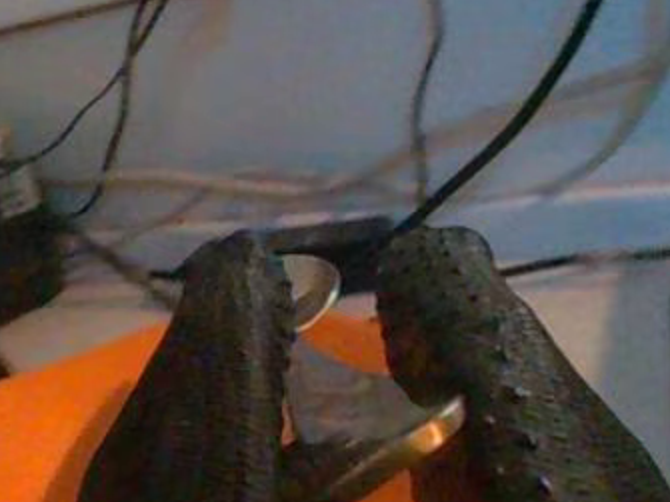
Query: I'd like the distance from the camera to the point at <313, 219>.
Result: 524mm.
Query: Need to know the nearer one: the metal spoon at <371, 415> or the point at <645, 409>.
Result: The metal spoon at <371, 415>.
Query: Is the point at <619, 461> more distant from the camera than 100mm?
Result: No.
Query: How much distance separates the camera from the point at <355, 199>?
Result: 510mm.
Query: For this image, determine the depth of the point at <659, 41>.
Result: 419mm.
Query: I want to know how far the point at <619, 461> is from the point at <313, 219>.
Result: 462mm.
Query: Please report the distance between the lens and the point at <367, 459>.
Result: 69mm.
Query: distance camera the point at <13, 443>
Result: 276mm.
